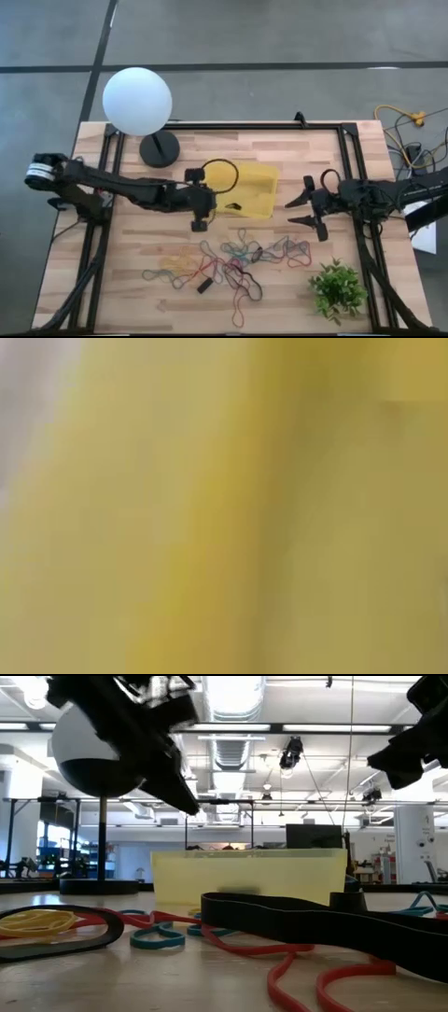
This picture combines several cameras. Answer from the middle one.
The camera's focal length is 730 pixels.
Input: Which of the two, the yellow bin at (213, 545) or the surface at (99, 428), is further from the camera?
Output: The surface at (99, 428).
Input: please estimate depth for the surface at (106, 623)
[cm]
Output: 29.9 centimeters.
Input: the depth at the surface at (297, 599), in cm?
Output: 26.1 centimeters.
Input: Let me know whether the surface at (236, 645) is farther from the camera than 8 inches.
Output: Yes.
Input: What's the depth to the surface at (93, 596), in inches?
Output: 12.1 inches.
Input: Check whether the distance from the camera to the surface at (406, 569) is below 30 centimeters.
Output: Yes.
